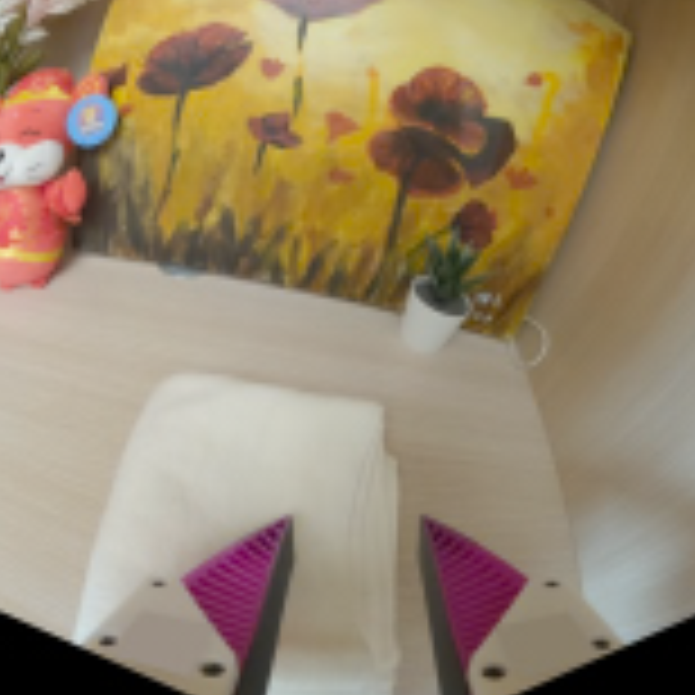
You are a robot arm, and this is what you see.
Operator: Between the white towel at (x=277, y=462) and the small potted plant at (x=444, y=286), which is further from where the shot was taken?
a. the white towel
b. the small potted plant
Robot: b
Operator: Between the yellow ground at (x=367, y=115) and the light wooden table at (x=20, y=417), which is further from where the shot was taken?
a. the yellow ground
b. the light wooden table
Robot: a
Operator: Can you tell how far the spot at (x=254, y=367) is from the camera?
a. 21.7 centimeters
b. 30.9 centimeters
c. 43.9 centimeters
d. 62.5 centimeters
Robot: b
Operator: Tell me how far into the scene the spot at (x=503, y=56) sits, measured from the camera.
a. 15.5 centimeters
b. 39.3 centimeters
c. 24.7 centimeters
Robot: c
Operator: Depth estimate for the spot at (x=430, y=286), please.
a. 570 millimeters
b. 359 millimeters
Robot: b
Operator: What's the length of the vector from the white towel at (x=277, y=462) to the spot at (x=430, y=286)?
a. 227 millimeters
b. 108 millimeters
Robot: a
